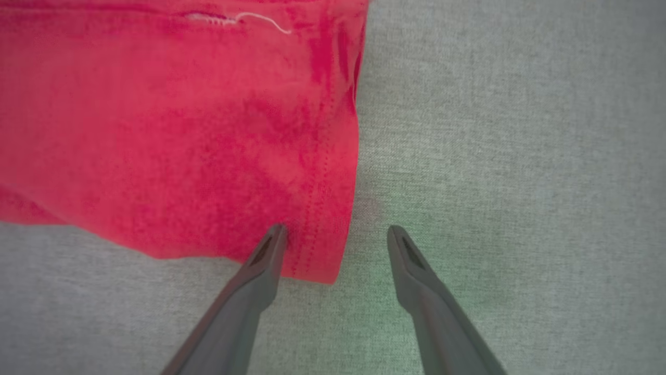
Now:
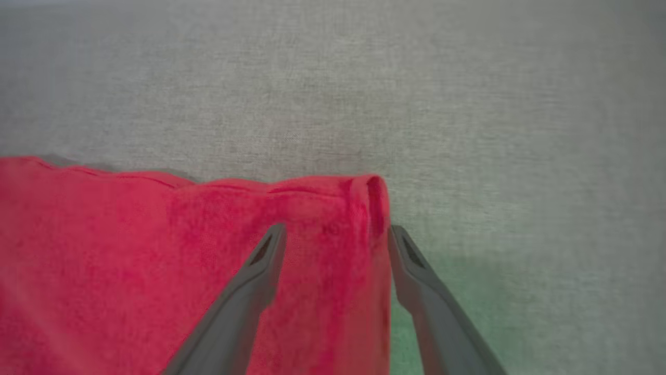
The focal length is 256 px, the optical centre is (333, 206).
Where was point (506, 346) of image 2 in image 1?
[513, 90]
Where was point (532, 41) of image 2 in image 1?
out of view
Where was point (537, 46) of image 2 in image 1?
out of view
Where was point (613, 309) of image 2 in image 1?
[602, 77]
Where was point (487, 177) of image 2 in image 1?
out of view
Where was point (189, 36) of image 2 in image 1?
out of view
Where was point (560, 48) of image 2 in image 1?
out of view
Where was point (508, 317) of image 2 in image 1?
[517, 68]
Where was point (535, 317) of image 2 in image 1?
[538, 71]
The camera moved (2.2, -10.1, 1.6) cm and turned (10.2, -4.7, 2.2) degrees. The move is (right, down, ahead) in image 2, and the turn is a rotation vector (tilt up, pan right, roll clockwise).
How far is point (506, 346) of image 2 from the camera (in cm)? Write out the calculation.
In image 1: (513, 90)
Lens distortion: small
Corrected for the turn = (513, 90) rotated by (-10.2, 4.7, -2.2) degrees = (529, 129)
Disparity in y = 129 - 346 = -217 px
Pixels from centre = 129 - 206 = -77 px
Depth = (focal length × move down - pixels from centre × move ahead) / disparity = (256 × (-10.1) - (-77) × 1.6) / (-217) = (-2585.6 - (-123.2)) / (-217) = -2462.4 / (-217) = 11.3 cm
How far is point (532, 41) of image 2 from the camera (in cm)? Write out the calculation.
In image 1: out of view, so can't triangulate
Estimated depth ≈ 15.8 cm
